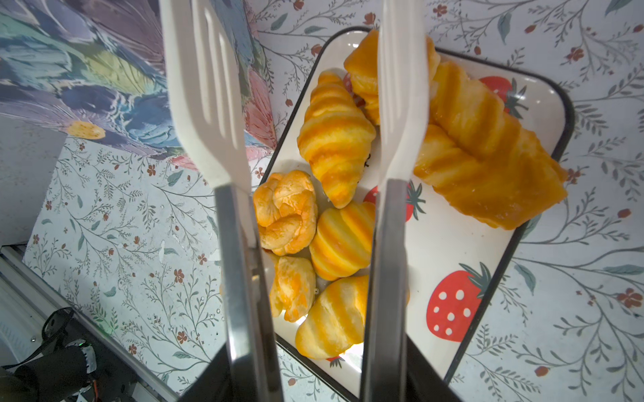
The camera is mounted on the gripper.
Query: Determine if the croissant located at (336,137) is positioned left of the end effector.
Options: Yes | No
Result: No
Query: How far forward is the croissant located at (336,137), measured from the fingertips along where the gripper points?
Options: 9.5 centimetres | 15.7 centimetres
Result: 15.7 centimetres
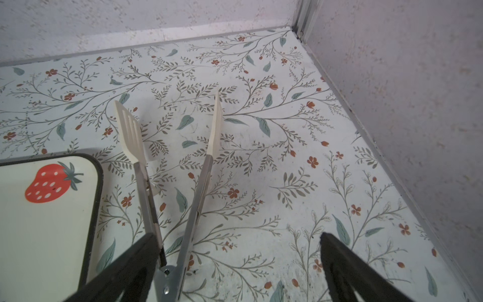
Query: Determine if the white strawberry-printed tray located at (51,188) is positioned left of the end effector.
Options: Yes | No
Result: Yes
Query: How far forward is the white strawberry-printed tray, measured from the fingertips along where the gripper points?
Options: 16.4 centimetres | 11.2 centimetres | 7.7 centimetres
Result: 11.2 centimetres
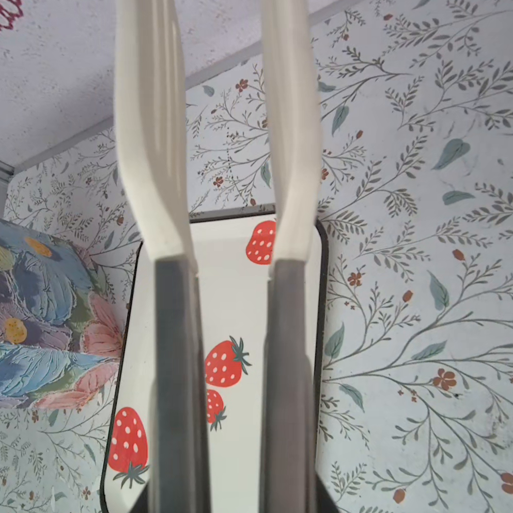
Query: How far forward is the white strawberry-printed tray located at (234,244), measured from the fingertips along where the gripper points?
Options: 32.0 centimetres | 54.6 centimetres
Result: 32.0 centimetres
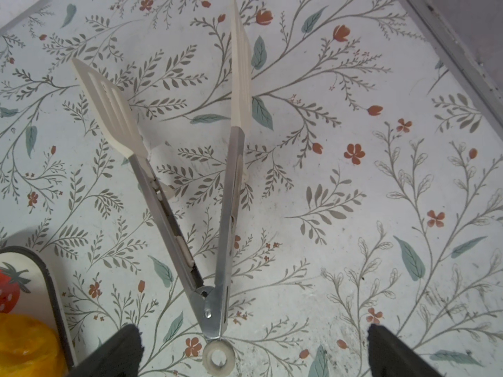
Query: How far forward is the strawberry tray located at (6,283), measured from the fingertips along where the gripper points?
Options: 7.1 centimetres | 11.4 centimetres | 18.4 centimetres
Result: 11.4 centimetres
